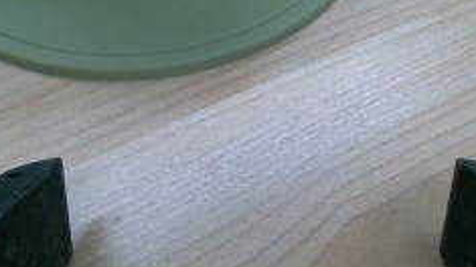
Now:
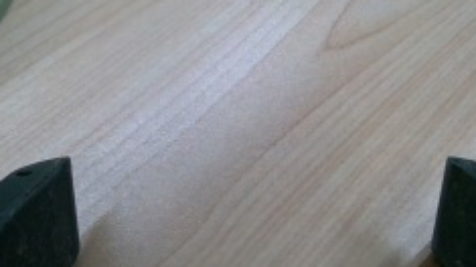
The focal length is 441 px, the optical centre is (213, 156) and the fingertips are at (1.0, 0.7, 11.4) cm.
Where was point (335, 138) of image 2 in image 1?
out of view
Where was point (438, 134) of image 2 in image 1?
out of view
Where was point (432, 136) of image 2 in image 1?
out of view
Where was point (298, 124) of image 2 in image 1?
out of view
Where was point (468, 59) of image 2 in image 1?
out of view
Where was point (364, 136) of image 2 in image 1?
out of view
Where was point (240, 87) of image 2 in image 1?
out of view
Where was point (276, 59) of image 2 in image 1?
out of view
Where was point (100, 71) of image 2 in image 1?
[439, 55]
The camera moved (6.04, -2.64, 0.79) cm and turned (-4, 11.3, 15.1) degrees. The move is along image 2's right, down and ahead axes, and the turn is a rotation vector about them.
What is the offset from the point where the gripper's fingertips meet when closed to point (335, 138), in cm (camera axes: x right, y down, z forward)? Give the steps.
Same point in image 1: out of view, so can't triangulate
Depth by eye ≈ 11.9 cm
Right of the camera = (x - centre x) · depth / focal length = (335 - 213) · 11.9 / 441 = 3.3 cm
Down from the camera = (y - centre y) · depth / focal length = (138 - 156) · 11.9 / 441 = -0.5 cm
Offset = (right, down, depth) - fingertips = (3.3, -0.5, 11.9) - (1.0, 0.7, 11.4) = (2.3, -1.2, 0.5) cm
Would closing now pinch that exact spot? maybe
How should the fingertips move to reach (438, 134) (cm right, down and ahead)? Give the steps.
Same point in image 1: out of view, so can't triangulate
Depth by eye ≈ 12.1 cm
Right of the camera = (x - centre x) · depth / focal length = (438 - 213) · 12.1 / 441 = 6.2 cm
Down from the camera = (y - centre y) · depth / focal length = (134 - 156) · 12.1 / 441 = -0.6 cm
Offset = (right, down, depth) - fingertips = (6.2, -0.6, 12.1) - (1.0, 0.7, 11.4) = (5.2, -1.3, 0.7) cm
Would closing now pinch that exact spot? no
